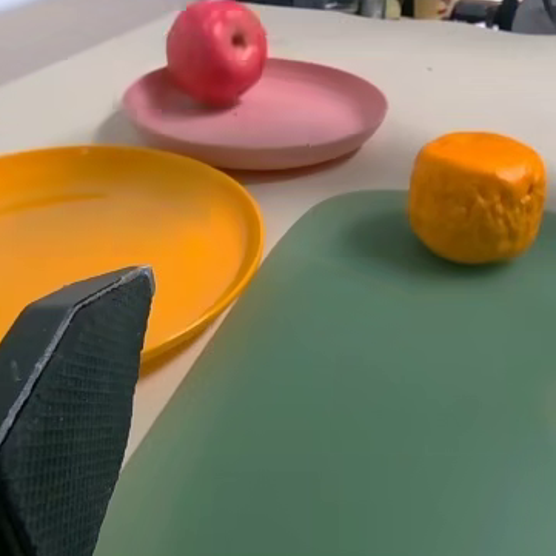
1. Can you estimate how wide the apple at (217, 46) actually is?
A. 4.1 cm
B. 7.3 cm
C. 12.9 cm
B.
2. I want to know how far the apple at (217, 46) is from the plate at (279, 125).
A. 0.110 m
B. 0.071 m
B.
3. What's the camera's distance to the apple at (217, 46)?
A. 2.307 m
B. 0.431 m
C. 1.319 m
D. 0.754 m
B.
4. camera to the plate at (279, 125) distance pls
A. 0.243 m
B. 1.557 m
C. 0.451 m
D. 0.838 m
C.
